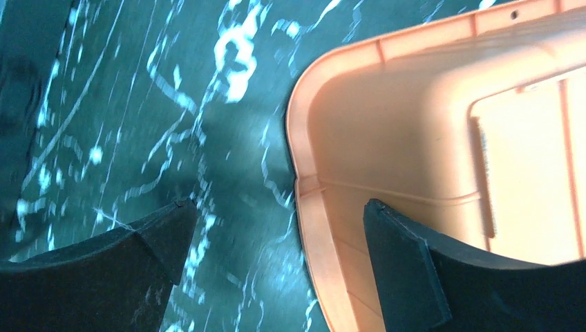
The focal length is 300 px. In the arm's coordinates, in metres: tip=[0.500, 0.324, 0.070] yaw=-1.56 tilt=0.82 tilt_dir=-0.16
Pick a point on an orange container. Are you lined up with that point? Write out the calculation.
Orange container: at (436, 114)
Spot straight below the gripper: (266, 191)
Offset right in the image ≈ 0.050 m
Offset up in the image ≈ 0.039 m
Image right, in the arm's axes = (cos(yaw), sin(yaw)) = (cos(-1.56), sin(-1.56)) = (0.011, -1.000)
Image up, in the arm's axes = (-sin(yaw), cos(yaw)) = (1.000, 0.011)
Move = offset right × image right + offset up × image up = 0.050 × (0.011, -1.000) + 0.039 × (1.000, 0.011) = (0.040, -0.050) m
New position = tip + move = (0.500, 0.324) + (0.040, -0.050) = (0.540, 0.274) m
Distance to move = √(0.040² + (-0.050)²) = 0.064 m
Lined up (within 0.02 m)? 0.064 ≥ 0.02, so no
